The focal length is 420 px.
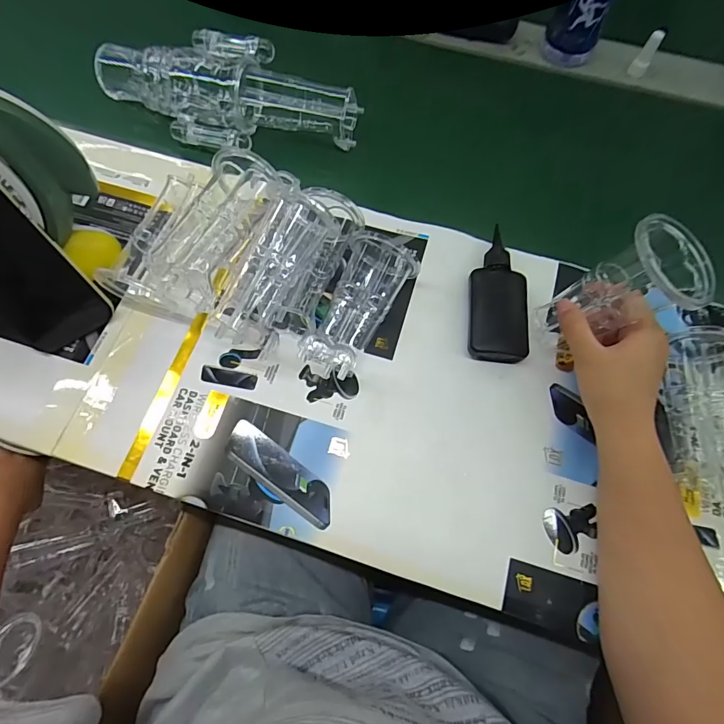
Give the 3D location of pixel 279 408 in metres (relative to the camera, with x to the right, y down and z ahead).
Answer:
(-0.075, 0.042, 0.383)

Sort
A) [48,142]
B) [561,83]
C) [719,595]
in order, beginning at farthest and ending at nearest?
[561,83] → [48,142] → [719,595]

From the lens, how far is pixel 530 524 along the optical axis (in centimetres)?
35.8

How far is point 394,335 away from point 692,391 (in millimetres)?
265

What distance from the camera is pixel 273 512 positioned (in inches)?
13.92

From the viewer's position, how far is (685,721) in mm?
270

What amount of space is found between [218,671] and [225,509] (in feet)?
0.539

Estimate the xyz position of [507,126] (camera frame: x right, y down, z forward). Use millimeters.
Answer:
(227, -366, 654)

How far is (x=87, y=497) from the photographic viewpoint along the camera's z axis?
0.566m

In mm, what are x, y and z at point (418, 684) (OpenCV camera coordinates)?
(47, 264, 345)

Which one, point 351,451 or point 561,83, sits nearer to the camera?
point 351,451

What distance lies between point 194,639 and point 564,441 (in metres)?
0.410

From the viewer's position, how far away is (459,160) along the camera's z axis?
71.1 centimetres

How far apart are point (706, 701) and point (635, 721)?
0.172ft

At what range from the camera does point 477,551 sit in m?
0.347

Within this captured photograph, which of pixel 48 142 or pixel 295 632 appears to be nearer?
pixel 48 142

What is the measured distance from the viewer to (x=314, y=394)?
0.390 meters

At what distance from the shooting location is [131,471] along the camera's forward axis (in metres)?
0.362

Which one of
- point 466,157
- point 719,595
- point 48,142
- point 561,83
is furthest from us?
point 466,157

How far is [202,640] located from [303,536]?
186 mm

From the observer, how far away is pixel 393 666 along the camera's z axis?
36.3cm

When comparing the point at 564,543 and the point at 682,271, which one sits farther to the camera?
the point at 564,543

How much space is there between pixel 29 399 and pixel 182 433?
14.3 cm
